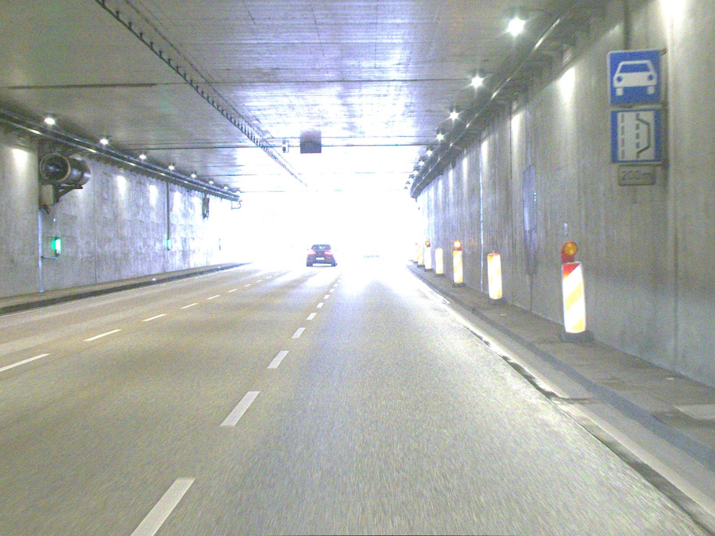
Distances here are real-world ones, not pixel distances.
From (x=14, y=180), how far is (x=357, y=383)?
77.8ft

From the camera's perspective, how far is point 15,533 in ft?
27.3

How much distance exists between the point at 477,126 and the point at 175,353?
23898mm

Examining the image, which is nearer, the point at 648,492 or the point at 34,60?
the point at 648,492

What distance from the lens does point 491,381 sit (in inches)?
688

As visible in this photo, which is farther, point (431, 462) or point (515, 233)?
point (515, 233)

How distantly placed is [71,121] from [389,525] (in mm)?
34459

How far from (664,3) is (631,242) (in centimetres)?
387

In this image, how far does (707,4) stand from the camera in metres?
15.0

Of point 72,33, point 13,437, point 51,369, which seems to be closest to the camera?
point 13,437

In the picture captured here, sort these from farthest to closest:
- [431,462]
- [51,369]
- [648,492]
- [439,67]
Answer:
[439,67] > [51,369] > [431,462] > [648,492]

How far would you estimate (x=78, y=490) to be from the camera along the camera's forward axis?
9.80 metres

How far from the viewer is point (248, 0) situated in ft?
74.3

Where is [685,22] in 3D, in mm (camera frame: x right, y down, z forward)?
(3470, -2582, 16157)

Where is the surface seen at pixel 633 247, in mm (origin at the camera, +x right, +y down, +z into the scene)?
(3559, -267, 19705)

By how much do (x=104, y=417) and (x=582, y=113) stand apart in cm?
1268

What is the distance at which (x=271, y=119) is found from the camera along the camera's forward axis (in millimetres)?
44432

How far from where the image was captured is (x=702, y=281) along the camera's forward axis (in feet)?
50.4

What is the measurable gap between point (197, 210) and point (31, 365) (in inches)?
2282

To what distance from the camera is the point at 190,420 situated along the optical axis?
13.6 m

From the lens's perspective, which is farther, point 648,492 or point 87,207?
point 87,207

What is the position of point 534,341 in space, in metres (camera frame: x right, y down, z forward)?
(2.69, 1.11, 23.24)

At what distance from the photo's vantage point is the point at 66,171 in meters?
45.0
